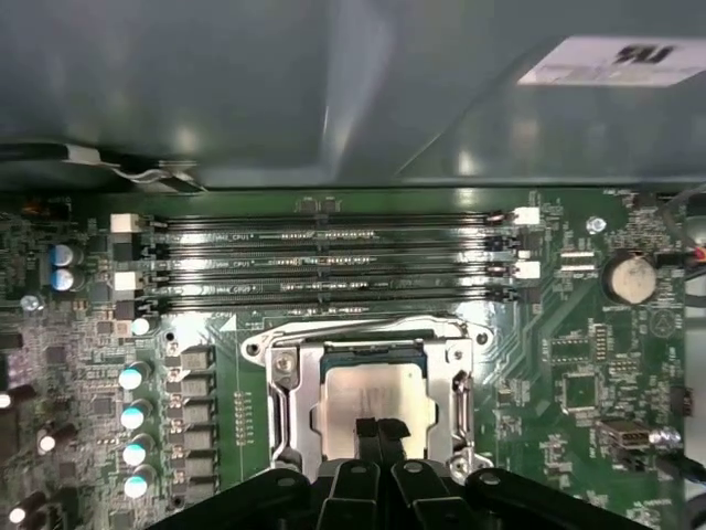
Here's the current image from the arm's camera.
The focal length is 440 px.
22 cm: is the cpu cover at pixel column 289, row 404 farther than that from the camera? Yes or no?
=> No.
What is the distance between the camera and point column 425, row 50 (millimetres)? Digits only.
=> 66
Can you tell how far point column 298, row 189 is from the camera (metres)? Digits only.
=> 0.173
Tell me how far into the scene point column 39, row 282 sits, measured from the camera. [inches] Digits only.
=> 6.5
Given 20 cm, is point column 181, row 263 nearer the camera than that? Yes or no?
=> Yes.
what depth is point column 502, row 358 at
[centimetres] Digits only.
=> 18.5
